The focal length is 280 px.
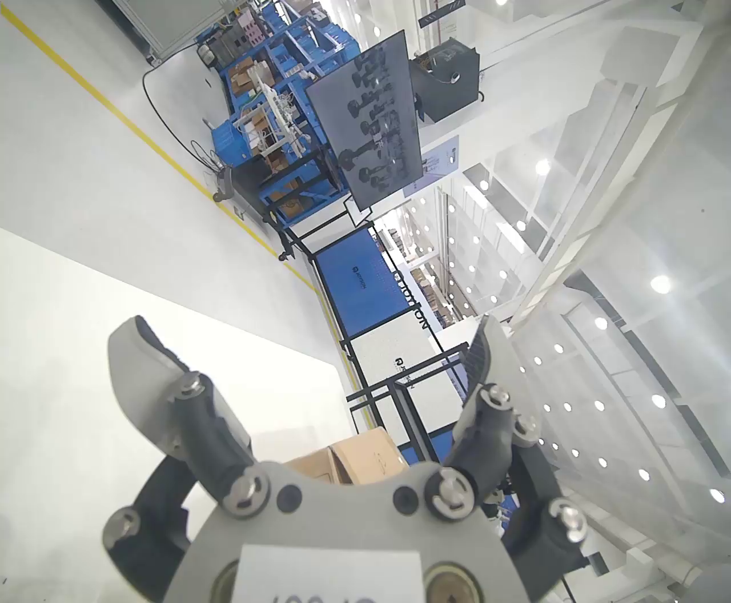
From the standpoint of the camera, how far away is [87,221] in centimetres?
108.0

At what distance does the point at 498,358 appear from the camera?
101mm

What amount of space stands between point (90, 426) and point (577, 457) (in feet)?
27.128

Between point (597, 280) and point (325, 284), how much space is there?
4957 millimetres

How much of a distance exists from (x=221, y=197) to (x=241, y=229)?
1.120 feet

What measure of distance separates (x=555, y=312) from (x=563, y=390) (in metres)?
1.797

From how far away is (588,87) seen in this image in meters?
2.965

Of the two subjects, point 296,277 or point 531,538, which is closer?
point 531,538

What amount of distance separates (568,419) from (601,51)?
6.677 metres

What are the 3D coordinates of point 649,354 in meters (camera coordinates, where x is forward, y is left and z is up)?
(4.100, -4.877, -0.774)

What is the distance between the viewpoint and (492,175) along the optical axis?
16.271ft

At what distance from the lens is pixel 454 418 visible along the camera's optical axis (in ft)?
9.432

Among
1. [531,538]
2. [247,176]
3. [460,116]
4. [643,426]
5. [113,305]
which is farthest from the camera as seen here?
[643,426]

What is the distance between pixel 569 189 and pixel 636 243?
1.339 metres

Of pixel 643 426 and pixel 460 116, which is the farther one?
pixel 643 426

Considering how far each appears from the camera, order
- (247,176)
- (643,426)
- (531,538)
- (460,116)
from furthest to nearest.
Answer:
(643,426) > (460,116) > (247,176) > (531,538)

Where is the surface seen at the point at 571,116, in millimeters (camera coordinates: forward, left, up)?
(3539, -3090, 2650)

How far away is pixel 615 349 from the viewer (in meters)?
4.662

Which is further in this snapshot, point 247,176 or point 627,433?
point 627,433

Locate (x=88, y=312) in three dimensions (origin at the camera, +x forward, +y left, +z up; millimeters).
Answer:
(282, 282, -6)

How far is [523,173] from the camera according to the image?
4.553 meters

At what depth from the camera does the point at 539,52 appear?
2708mm

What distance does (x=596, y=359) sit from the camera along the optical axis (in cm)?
505.9
